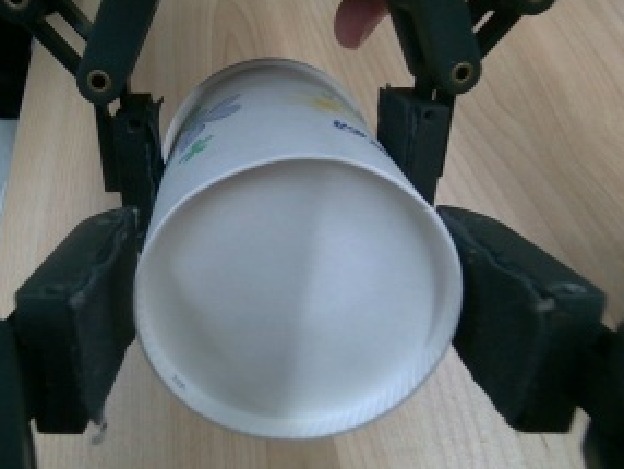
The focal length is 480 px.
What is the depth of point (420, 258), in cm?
7.5
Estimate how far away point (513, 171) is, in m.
0.216
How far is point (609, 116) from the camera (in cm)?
22.6
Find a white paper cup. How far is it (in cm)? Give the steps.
Location: (300, 284)
Edges: (149, 355), (398, 170)
Size in pixels = sqrt((398 - 149)**2 + (355 - 170)**2) = 310 px
Real size ~ 4.9 cm
Distance from the camera = focal length * real size / size in pixels = 480 * 4.9 / 310 = 7.6 cm
